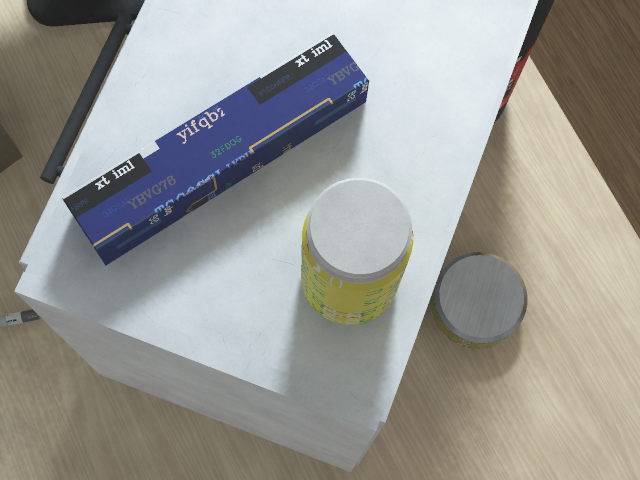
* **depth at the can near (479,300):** 0.987 metres
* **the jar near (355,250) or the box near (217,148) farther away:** the box
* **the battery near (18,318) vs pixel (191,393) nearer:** pixel (191,393)
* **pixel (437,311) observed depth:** 0.988 metres
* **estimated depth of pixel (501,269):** 0.996 metres
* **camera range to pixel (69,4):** 1.090 metres
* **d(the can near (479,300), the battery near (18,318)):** 0.421 metres
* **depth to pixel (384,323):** 0.694 metres
